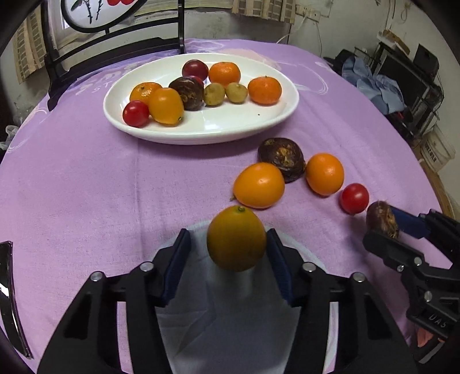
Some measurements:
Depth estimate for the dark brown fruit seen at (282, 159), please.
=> It's roughly 14.2 centimeters from the lens.
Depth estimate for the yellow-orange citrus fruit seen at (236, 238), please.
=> It's roughly 9.2 centimeters from the lens.
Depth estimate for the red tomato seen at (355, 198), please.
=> It's roughly 12.9 centimeters from the lens.
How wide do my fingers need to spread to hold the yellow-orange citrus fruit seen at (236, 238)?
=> It's about 3.7 centimeters across.
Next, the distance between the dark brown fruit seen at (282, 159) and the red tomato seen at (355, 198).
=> roughly 7.8 centimeters
